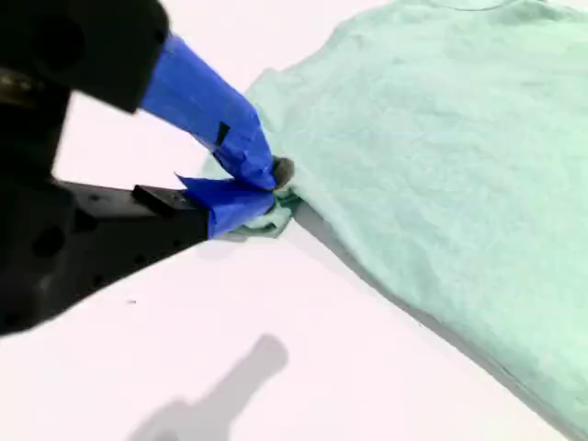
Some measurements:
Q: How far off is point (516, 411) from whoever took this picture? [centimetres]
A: Around 13.8 cm.
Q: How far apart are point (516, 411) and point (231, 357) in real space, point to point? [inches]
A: Somewhere around 4.6 in.
